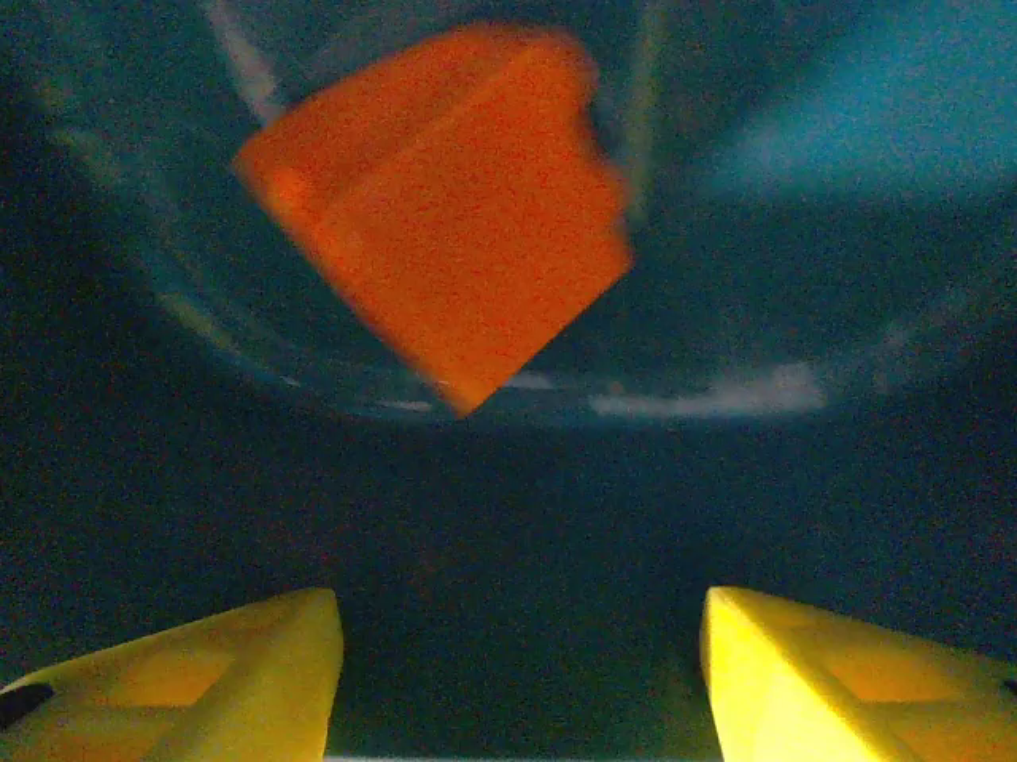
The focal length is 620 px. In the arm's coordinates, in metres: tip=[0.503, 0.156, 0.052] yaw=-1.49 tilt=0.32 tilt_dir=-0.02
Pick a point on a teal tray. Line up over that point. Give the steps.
Teal tray: at (827, 159)
Where the gripper would land: (517, 585)
Offset right in the picture ≈ 0.055 m
Offset up in the picture ≈ 0.071 m
Picture right, in the arm's axes = (cos(yaw), sin(yaw)) = (cos(-1.49), sin(-1.49)) = (0.081, -0.997)
Picture up, in the arm's axes = (-sin(yaw), cos(yaw)) = (0.997, 0.081)
Move = offset right × picture right + offset up × picture up = 0.055 × (0.081, -0.997) + 0.071 × (0.997, 0.081) = (0.075, -0.049) m
Goal = tip + move = (0.503, 0.156) + (0.075, -0.049) = (0.578, 0.107) m
Distance to move = √(0.075² + (-0.049)²) = 0.090 m
Lined up to begin with (within 0.02 m)? 0.090 ≥ 0.02, so no
